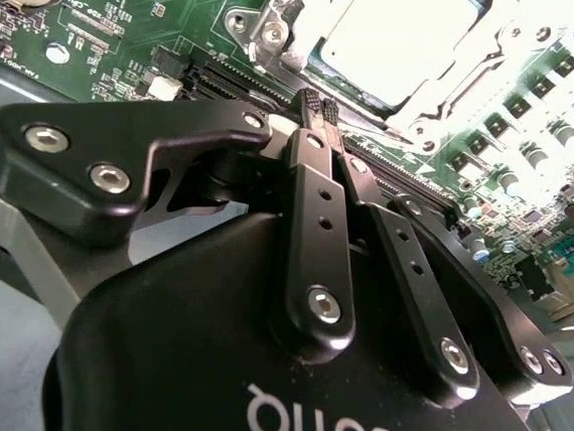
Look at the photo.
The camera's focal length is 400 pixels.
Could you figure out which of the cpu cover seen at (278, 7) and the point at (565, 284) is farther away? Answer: the point at (565, 284)
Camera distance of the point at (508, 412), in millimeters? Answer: 84 mm
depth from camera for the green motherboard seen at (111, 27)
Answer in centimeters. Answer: 14.0 cm
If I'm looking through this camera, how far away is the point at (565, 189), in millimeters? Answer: 189 mm
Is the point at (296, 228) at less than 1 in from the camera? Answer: nope
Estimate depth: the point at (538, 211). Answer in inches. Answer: 7.9 in
